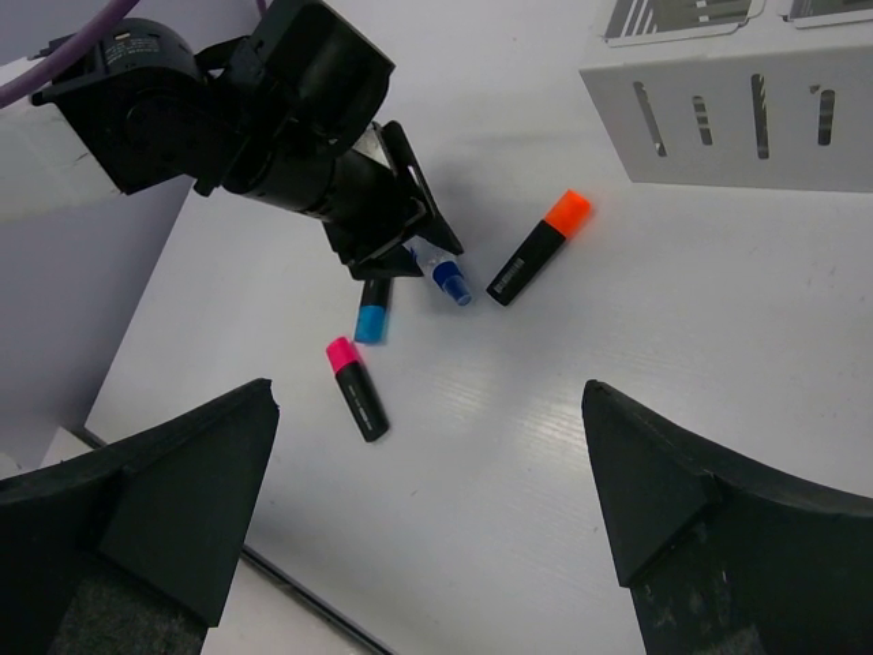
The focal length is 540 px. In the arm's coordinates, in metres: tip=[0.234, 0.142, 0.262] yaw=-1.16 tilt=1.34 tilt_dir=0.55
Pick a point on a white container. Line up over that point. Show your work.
White container: at (737, 111)
Where the gripper would land: (645, 490)
Offset right in the image ~ 0.100 m
Offset up in the image ~ 0.189 m
Image right, in the arm's axes = (cos(yaw), sin(yaw)) = (cos(-1.16), sin(-1.16)) = (0.399, -0.917)
Image up, in the arm's axes = (-sin(yaw), cos(yaw)) = (0.917, 0.399)
Move = offset right * image right + offset up * image up = 0.100 * (0.399, -0.917) + 0.189 * (0.917, 0.399) = (0.213, -0.016) m
Target = tip + move = (0.234, 0.142) + (0.213, -0.016) = (0.447, 0.126) m
Length of the move = sqrt(0.213**2 + (-0.016)**2) = 0.214 m
Lined up already (within 0.02 m)? 0.214 >= 0.02, so no
